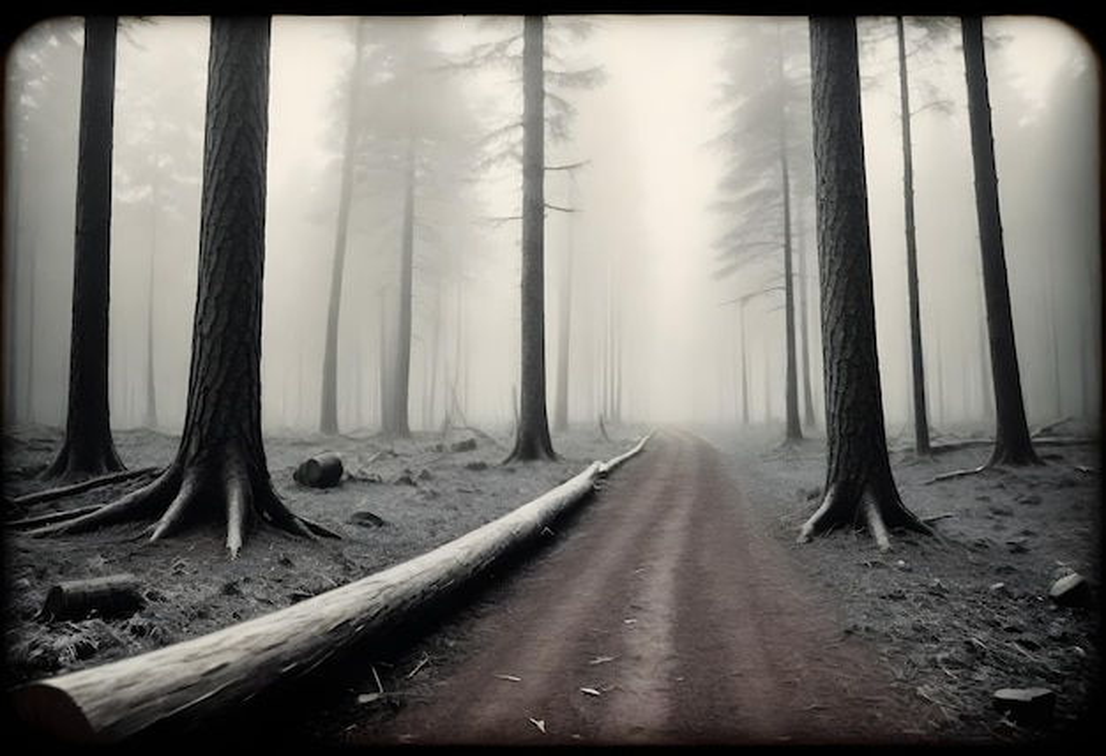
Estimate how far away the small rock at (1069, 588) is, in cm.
433.2
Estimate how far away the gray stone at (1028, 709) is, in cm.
295.5
